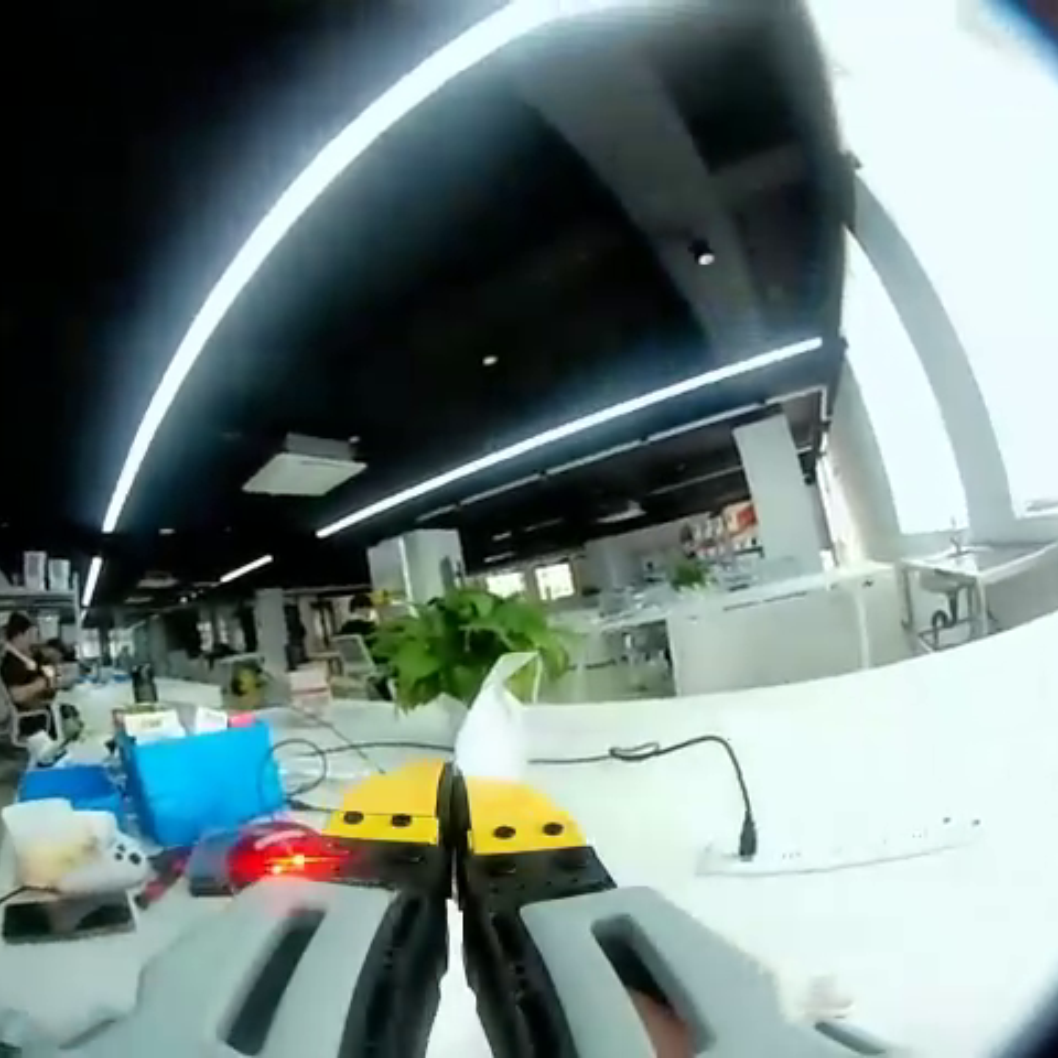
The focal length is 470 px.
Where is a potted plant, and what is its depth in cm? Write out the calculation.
Pixel: (441, 649)
Edges: (376, 655), (562, 637)
Size in pixels = √((562 - 376)² + (655 - 637)²) = 187 px
True size ≈ 33.0 cm
Depth = focal length × true size / size in pixels = 470 × 33.0 / 187 = 82.9 cm
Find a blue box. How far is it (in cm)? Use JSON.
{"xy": [197, 783], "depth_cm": 48.0}
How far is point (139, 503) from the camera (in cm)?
405.9
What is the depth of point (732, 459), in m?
4.899
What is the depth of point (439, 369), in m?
3.122
